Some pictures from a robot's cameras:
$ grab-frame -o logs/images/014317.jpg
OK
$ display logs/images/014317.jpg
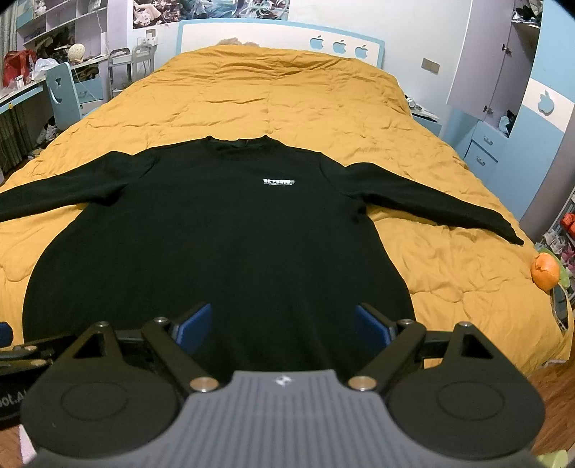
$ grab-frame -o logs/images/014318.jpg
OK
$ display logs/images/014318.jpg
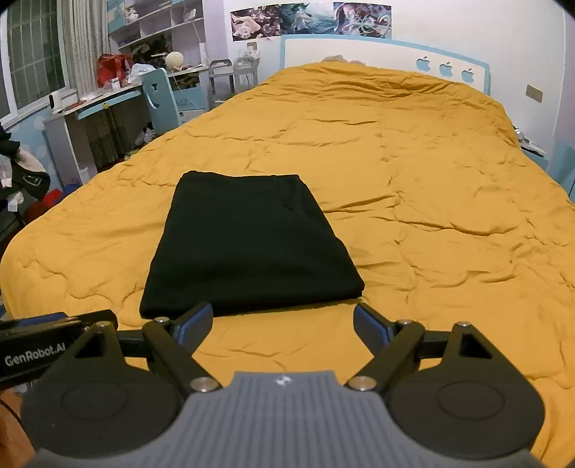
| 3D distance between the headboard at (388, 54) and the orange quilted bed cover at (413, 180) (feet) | 5.0 |
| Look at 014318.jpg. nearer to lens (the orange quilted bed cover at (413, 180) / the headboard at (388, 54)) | orange quilted bed cover |
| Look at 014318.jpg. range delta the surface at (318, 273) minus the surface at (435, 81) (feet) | -3.2 |
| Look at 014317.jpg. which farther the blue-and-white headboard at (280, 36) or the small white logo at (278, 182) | blue-and-white headboard |
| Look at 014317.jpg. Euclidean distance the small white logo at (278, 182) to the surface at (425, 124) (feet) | 5.3 |
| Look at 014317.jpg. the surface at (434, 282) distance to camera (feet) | 1.3 |
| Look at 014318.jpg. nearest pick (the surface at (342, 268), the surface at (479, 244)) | surface at (342, 268) |
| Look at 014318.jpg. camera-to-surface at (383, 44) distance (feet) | 4.5 |
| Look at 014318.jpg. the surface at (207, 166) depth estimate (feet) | 1.9 |
